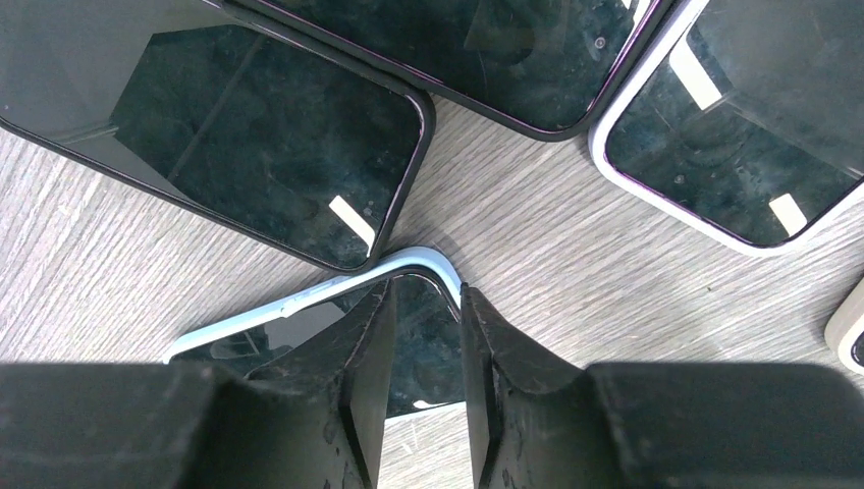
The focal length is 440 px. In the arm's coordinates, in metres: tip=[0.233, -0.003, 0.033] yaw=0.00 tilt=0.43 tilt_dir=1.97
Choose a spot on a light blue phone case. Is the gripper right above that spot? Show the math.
Light blue phone case: at (408, 257)
Where the gripper would land: (433, 273)
Error right in the picture ~ -0.010 m
Error up in the picture ~ 0.005 m
Picture right, in the arm's axes = (cos(yaw), sin(yaw)) = (cos(0.00), sin(0.00)) = (1.000, 0.000)
Picture up, in the arm's axes = (-sin(yaw), cos(yaw)) = (0.000, 1.000)
Move = error right * picture right + error up * picture up = -0.010 * (1.000, 0.000) + 0.005 * (0.000, 1.000) = (-0.010, 0.005) m
New position = tip + move = (0.233, -0.003) + (-0.010, 0.005) = (0.223, 0.002) m
Length of the move = sqrt((-0.010)**2 + 0.005**2) = 0.011 m
Lined up (within 0.02 m)? 0.011 < 0.02, so yes
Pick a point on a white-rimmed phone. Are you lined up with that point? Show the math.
White-rimmed phone: at (734, 132)
Where the gripper would land: (433, 273)
Error right in the picture ~ 0.086 m
Error up in the picture ~ 0.056 m
Picture right, in the arm's axes = (cos(yaw), sin(yaw)) = (cos(0.00), sin(0.00)) = (1.000, 0.000)
Picture up, in the arm's axes = (-sin(yaw), cos(yaw)) = (0.000, 1.000)
Move = error right * picture right + error up * picture up = 0.086 * (1.000, 0.000) + 0.056 * (0.000, 1.000) = (0.086, 0.056) m
New position = tip + move = (0.233, -0.003) + (0.086, 0.056) = (0.319, 0.053) m
Length of the move = sqrt(0.086**2 + 0.056**2) = 0.103 m
Lined up (within 0.02 m)? 0.103 >= 0.02, so no
